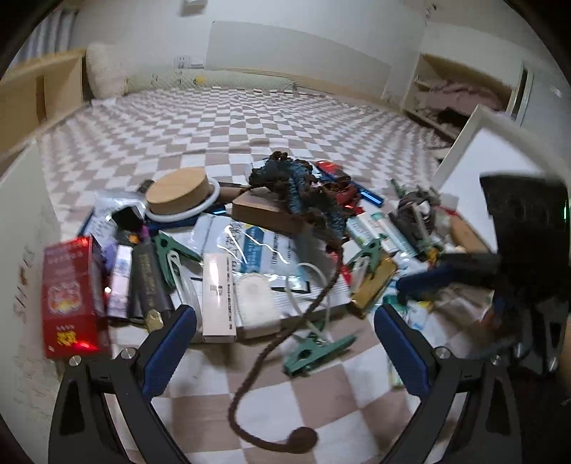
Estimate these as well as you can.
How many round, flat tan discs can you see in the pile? Just one
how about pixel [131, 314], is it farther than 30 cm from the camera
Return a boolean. false
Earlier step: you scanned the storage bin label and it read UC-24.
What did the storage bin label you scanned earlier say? UC-24
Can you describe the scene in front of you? I see a cluttered pile of small objects on a checked surface, including a red box, a round tan disc, pale blocks and a dark braided item with a long brown strand. White panels stand on either side, and black gripper parts show at the bottom edge.
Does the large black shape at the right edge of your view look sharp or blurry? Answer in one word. Blurry
